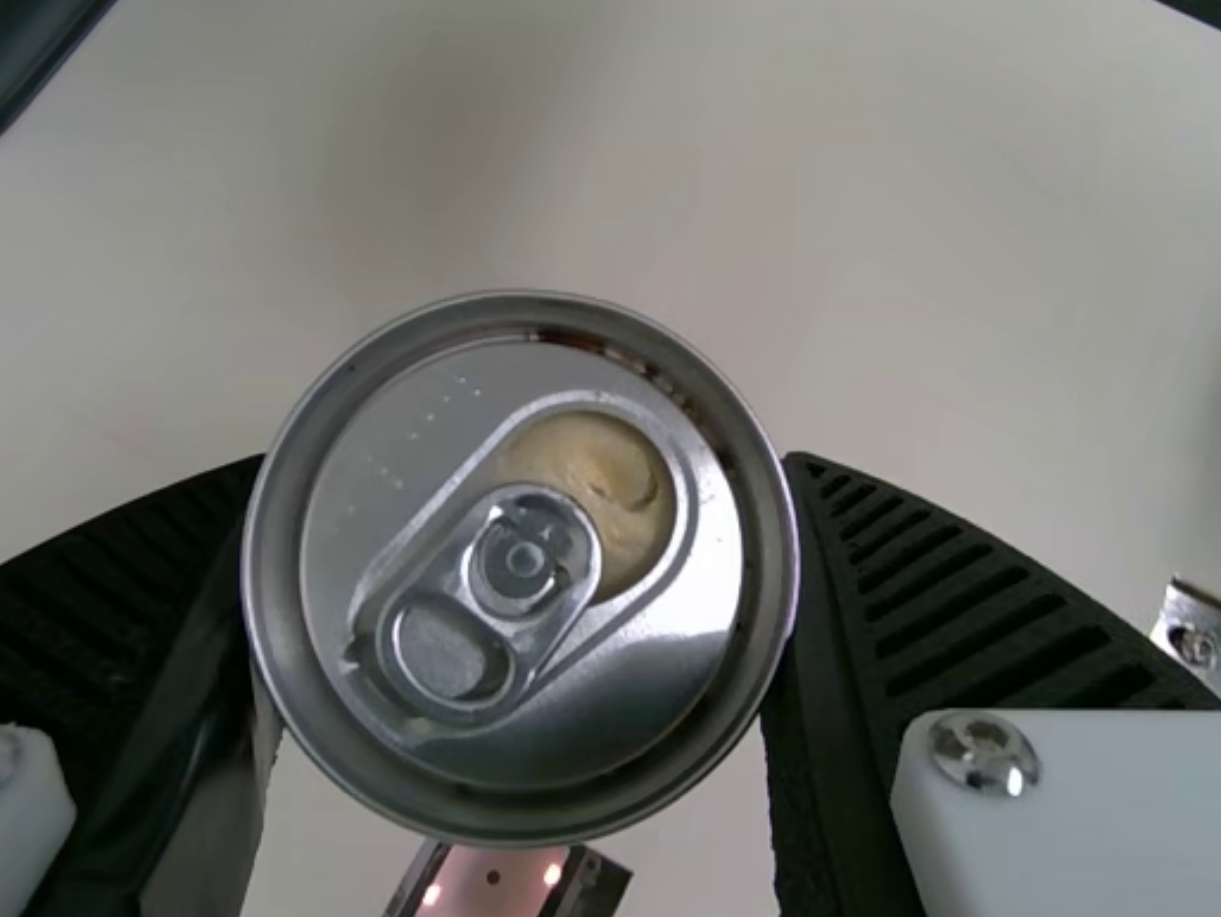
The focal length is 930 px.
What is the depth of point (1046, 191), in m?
0.35
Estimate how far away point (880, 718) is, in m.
0.08
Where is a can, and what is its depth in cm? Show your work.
Position in the image: (519, 542)
Edge pixels: (243, 568), (796, 568)
Apparent span = 796 - 243 = 553 px
Physical span: about 5.8 cm
Depth = focal length * physical span / apparent span = 930 * 5.8 / 553 = 9.8 cm
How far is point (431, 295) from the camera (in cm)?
31.8
